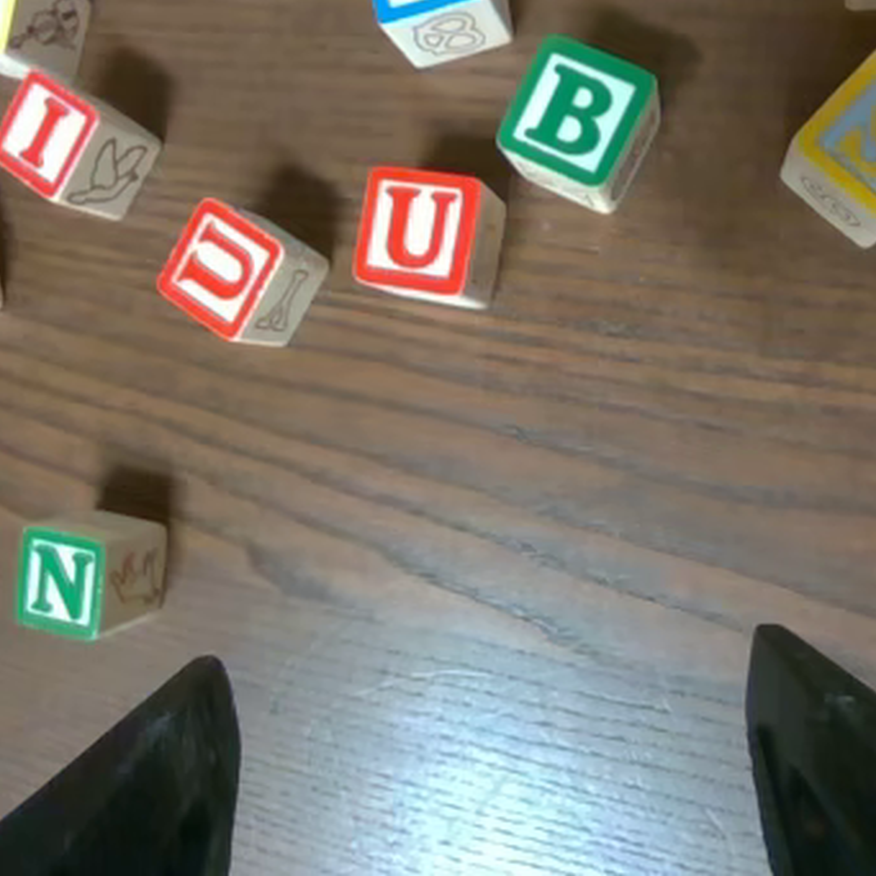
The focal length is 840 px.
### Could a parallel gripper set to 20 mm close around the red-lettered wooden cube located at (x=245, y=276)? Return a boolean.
false

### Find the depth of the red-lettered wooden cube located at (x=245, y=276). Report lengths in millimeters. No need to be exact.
224

